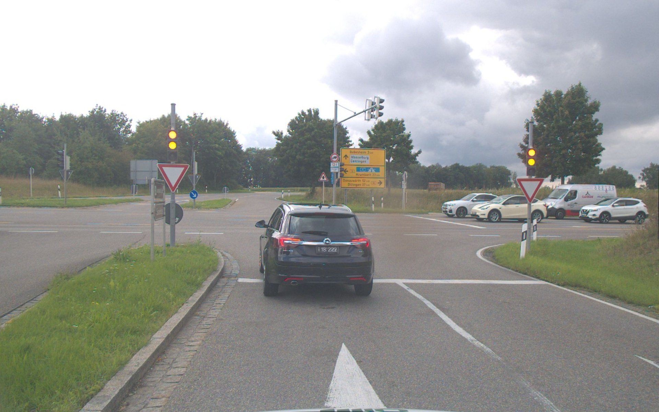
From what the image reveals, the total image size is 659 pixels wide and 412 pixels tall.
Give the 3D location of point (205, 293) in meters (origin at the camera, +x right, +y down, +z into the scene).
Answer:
(-1.97, 1.31, 8.45)

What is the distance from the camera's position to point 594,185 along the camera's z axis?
130 ft

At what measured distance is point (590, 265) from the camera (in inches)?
581

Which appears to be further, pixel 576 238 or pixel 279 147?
pixel 279 147

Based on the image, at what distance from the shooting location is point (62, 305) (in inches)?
272

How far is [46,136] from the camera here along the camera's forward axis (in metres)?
74.4

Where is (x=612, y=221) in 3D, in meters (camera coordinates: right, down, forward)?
(18.32, 1.18, 36.58)

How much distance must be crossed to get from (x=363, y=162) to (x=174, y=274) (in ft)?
104

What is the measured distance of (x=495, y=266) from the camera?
13918 mm

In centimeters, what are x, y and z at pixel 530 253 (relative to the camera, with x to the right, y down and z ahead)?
(563, 140, 1597)

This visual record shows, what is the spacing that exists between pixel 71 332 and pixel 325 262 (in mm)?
3597

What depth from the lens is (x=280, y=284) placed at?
8859mm

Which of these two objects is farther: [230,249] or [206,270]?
[230,249]

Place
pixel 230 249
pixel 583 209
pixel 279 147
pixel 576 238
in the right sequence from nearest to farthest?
pixel 230 249
pixel 576 238
pixel 583 209
pixel 279 147

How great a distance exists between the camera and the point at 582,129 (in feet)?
167

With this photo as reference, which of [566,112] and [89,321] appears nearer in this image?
[89,321]

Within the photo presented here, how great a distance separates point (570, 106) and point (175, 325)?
51.3 metres

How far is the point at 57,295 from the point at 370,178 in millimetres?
33893

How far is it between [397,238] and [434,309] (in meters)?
13.3

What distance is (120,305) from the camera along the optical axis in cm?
689

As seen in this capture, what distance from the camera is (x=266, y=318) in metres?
7.59

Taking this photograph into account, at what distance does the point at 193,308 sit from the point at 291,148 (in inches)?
2479

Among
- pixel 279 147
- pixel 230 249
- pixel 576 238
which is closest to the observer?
pixel 230 249
